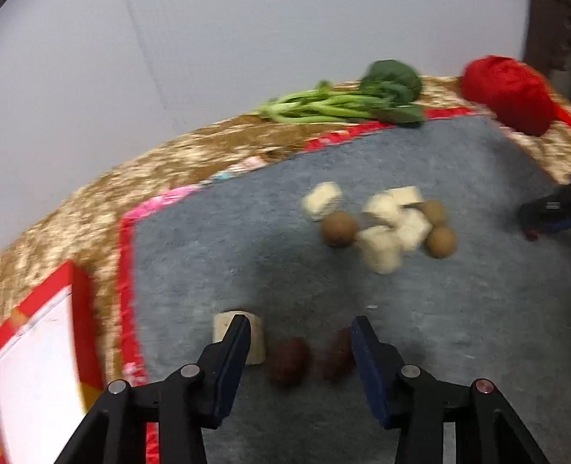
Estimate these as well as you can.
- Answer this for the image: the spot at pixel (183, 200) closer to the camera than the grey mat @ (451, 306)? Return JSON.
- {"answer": false}
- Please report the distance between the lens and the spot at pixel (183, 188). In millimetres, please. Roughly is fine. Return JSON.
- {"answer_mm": 213}
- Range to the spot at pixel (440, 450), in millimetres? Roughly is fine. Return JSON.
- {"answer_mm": 36}
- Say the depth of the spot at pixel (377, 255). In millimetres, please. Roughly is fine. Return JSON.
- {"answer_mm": 142}
